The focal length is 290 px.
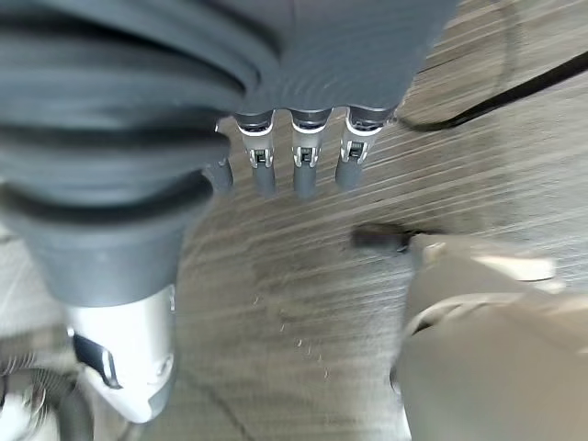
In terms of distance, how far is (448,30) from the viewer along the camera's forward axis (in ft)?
1.757

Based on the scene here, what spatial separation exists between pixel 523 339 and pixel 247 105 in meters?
0.202

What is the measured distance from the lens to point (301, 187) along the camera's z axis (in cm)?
20.0

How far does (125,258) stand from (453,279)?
0.903ft

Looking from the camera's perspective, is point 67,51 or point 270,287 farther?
point 270,287

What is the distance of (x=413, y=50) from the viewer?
0.065 meters

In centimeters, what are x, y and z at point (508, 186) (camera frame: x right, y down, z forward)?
(43.0, -9.3, 54.5)

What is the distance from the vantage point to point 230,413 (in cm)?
74.9

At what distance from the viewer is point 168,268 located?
0.246 feet

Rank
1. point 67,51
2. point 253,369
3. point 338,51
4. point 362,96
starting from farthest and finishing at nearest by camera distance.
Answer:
point 253,369
point 362,96
point 338,51
point 67,51

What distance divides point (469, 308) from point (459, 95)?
49.3 cm

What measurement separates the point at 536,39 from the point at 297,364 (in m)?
0.799

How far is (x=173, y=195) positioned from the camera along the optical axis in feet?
0.211

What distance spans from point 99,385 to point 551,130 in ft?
2.413

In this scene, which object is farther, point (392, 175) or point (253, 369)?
point (253, 369)

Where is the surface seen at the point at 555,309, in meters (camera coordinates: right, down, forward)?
(0.179, 0.048, 0.187)

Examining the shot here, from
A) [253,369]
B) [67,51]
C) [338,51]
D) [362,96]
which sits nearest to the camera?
[67,51]

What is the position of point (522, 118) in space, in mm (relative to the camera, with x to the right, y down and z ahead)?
(444, -215, 527)

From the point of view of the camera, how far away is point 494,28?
518 mm

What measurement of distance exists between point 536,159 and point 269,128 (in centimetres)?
63.4

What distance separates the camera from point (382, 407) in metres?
0.656

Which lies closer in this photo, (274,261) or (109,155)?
(109,155)

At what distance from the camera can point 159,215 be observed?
0.063m
